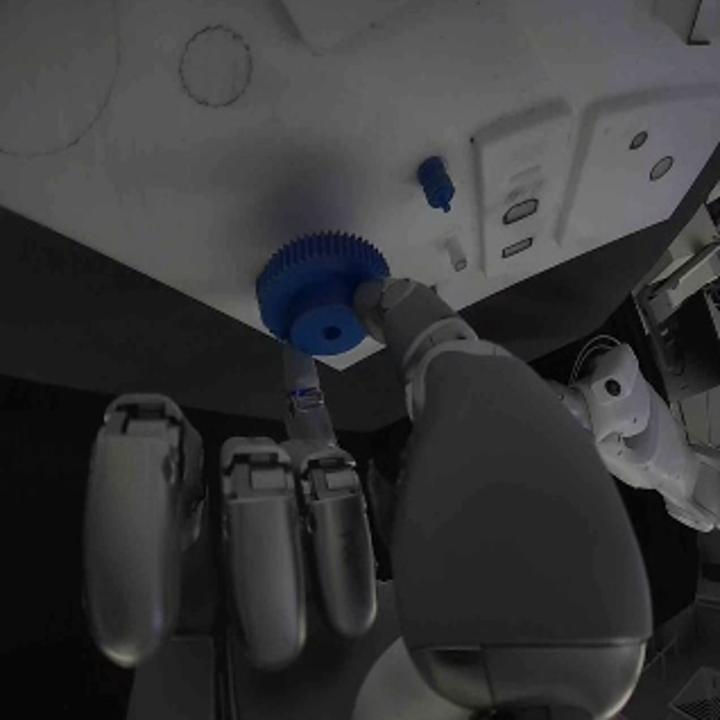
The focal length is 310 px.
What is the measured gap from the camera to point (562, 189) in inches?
6.26

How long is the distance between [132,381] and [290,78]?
0.214 m

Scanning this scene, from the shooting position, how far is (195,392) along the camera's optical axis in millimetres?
263

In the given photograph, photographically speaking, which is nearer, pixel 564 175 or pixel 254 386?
pixel 564 175

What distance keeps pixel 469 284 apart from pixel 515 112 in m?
0.140

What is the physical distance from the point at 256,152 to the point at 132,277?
0.287 ft

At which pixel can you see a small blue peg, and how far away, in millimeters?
(435, 180), 133 millimeters

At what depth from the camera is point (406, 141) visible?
124 millimetres

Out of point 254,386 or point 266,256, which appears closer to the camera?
point 266,256

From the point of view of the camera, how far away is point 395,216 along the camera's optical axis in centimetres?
16.2

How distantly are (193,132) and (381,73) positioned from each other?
0.069 meters

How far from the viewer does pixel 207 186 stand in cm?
11.2

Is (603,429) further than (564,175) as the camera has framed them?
Yes

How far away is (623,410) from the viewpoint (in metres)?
0.250

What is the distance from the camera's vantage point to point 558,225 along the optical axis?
19.4 centimetres

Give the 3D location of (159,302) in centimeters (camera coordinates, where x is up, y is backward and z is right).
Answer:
(3.0, -15.7, -11.7)

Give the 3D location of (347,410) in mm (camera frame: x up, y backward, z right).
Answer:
(-64, -473, -20)

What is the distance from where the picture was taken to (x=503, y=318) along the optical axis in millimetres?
340

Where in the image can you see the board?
(413, 3)
